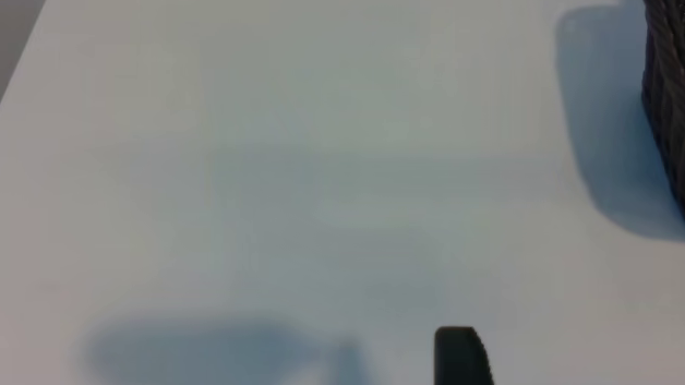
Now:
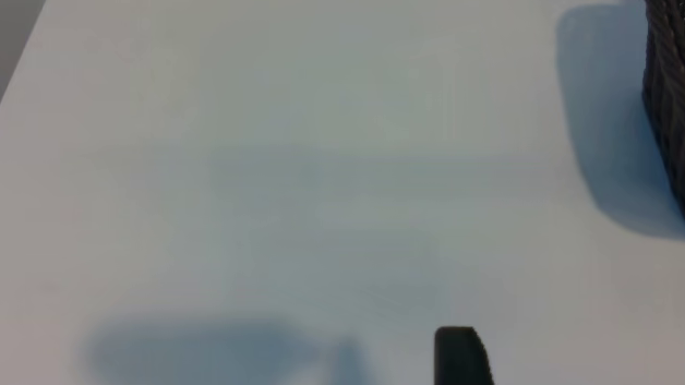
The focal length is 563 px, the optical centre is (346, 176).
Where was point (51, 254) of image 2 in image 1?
[50, 254]
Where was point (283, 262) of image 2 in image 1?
[282, 262]
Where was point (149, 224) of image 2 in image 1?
[149, 224]
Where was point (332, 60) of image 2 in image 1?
[331, 61]
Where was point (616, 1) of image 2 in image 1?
[615, 3]
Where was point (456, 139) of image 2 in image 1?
[456, 140]
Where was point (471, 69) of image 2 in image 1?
[471, 70]
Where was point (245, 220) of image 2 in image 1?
[245, 221]
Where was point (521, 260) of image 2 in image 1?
[521, 261]
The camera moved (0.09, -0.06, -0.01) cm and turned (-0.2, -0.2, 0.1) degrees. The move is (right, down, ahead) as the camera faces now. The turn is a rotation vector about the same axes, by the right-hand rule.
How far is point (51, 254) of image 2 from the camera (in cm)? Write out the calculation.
Match in image 1: (50, 254)
Lens distortion: small
Without the rotation = (50, 254) rotated by (0.2, 0.2, -0.1) degrees = (53, 252)
Parallax in x = 53 − 51 = 2 px, too small to triangulate
Depth ≈ 29.9 cm
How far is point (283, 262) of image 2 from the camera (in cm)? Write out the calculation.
Match in image 1: (282, 262)
Lens distortion: small
Without the rotation = (282, 262) rotated by (0.2, 0.2, -0.1) degrees = (284, 260)
Parallax in y = 260 − 262 = -2 px, too small to triangulate
Depth ≈ 29.8 cm
